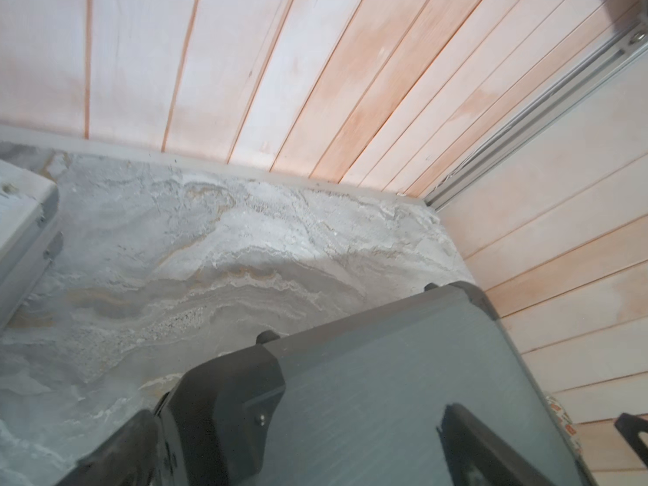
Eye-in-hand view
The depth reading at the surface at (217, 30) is 25.1 centimeters.
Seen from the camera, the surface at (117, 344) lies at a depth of 18.6 centimeters.
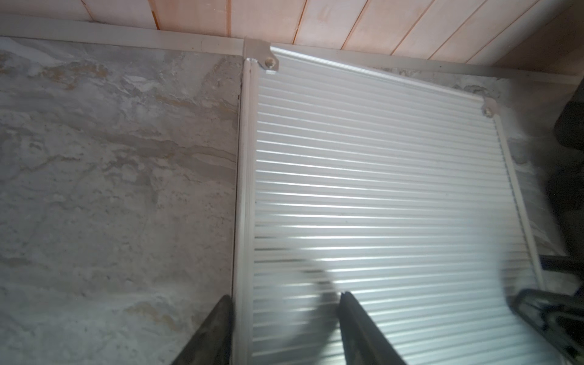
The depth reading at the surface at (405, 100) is 14.4 centimeters.
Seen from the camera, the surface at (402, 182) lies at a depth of 12.5 centimeters.
